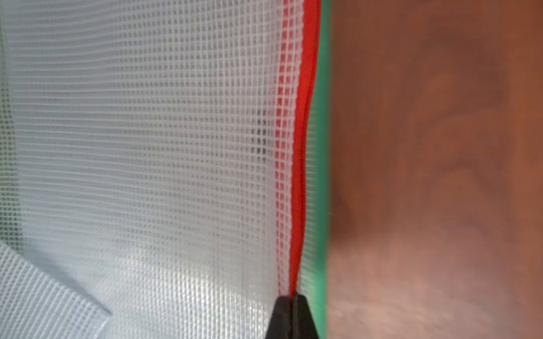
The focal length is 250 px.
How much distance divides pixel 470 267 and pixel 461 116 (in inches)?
2.56

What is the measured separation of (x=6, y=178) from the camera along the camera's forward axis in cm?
14.4

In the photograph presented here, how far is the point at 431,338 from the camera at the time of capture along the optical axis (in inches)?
4.67

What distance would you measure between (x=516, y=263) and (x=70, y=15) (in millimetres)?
233

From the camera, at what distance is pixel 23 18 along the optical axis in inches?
5.25

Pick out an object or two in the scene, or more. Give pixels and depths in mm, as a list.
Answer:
- document bag (151,124): 119 mm

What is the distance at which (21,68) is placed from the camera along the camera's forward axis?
13.6 centimetres

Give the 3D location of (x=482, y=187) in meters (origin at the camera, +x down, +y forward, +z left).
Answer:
(0.007, 0.105, -0.095)

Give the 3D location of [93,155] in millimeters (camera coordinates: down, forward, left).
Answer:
(-7, 129, 84)

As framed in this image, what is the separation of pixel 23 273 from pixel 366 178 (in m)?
0.184

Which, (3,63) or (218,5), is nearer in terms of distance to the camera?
(218,5)

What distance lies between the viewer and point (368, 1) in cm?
10.4

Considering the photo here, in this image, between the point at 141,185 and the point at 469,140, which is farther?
the point at 141,185

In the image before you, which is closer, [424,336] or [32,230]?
[424,336]

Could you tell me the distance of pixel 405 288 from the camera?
118mm

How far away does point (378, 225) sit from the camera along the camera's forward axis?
0.117 meters

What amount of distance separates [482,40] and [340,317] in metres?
0.136

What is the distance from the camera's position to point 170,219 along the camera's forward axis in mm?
122
